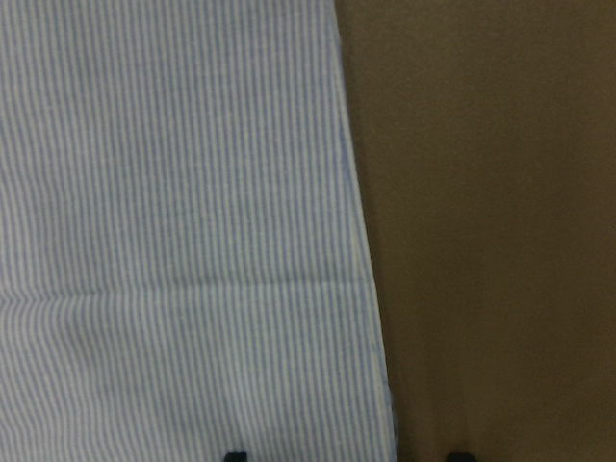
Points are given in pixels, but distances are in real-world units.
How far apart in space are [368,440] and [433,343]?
0.039 meters

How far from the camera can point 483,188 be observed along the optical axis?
0.137 metres

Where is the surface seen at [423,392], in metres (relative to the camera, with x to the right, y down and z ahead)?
(0.037, 0.052, 0.143)

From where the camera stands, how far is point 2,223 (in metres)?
0.144

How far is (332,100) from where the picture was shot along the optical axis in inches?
5.36

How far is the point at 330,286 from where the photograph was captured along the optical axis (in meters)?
0.141

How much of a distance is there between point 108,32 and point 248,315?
9.9 cm

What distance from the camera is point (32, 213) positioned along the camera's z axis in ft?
0.472

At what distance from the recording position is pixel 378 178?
0.452 ft

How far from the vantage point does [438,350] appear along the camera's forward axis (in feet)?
0.464

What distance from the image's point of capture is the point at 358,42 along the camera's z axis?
13.5cm

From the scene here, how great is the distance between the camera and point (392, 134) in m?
0.137

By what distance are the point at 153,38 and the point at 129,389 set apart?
0.369 feet

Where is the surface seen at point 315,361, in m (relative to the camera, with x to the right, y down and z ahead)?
(0.002, 0.043, 0.143)

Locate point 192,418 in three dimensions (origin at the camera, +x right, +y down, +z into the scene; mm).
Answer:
(-39, 62, 147)

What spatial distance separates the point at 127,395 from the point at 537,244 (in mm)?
140

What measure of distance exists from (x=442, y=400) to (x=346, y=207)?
0.228ft

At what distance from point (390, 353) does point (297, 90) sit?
88 millimetres
